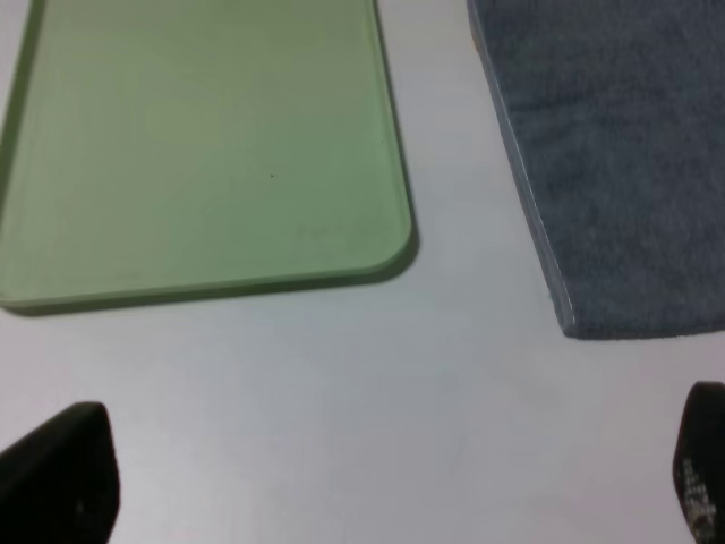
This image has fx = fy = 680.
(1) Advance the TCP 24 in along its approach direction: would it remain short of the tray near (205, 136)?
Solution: no
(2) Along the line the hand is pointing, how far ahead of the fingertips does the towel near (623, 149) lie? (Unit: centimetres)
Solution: 34.8 cm
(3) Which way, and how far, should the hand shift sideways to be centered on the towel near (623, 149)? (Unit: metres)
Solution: right: 0.166 m
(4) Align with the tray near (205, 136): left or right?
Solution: left
